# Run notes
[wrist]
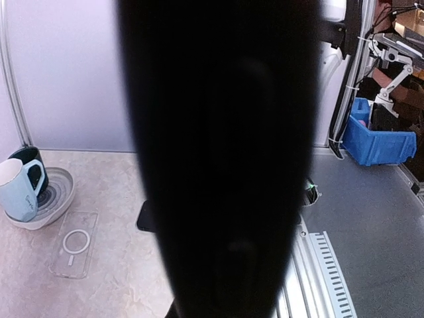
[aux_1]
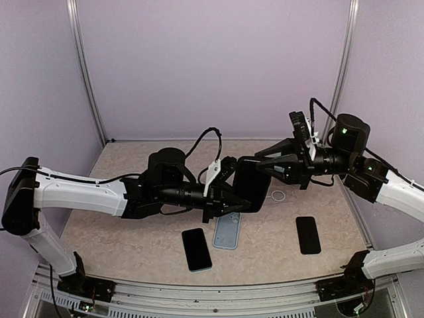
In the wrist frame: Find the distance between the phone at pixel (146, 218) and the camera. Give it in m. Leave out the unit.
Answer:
0.422
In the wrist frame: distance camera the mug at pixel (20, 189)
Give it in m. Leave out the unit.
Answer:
0.318
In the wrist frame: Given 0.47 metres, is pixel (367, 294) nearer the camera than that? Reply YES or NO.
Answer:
YES
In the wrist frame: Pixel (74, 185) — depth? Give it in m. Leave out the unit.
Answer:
0.447
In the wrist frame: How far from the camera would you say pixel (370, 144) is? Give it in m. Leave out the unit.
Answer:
0.552
